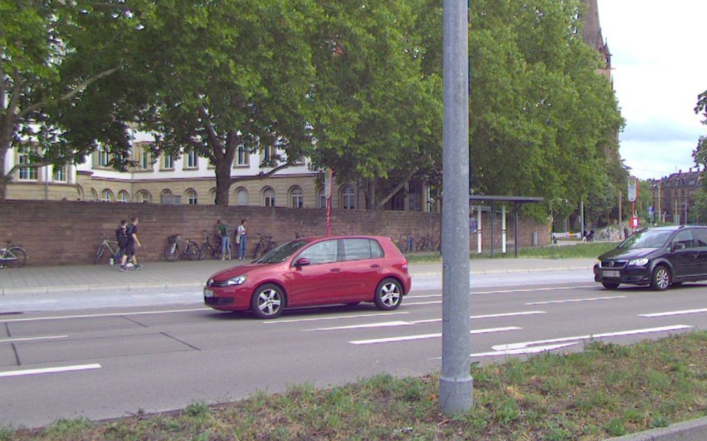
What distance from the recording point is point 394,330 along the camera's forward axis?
9.89 metres

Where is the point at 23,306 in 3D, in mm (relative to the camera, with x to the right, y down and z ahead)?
(-6922, 1736, 14549)

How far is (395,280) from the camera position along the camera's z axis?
550 inches

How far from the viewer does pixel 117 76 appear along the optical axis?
1010 inches

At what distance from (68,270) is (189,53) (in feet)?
23.1

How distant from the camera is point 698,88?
1810 inches

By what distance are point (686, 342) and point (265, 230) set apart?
24.8 m

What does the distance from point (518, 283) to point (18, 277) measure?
13.3 meters

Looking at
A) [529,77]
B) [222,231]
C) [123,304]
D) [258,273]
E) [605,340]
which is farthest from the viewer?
[529,77]

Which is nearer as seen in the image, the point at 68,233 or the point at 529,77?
the point at 68,233

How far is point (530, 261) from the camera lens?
25333 millimetres

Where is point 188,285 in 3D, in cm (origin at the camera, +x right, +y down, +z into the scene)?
(-438, 167, 1841)

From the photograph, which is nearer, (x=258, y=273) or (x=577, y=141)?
(x=258, y=273)

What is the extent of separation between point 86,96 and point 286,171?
3118cm

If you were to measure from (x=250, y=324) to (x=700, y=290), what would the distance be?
416 inches

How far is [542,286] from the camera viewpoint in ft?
57.4

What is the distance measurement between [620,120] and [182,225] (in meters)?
41.7

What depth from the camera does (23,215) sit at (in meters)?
23.5

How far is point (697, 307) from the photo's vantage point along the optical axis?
12077 millimetres

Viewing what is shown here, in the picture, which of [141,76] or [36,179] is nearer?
[141,76]

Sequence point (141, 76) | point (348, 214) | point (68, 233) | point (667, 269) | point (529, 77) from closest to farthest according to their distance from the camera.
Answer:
point (667, 269)
point (68, 233)
point (141, 76)
point (348, 214)
point (529, 77)

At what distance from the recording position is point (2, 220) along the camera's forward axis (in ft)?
75.4

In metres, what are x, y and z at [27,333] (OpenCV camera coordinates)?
(-4.81, 1.59, 10.21)
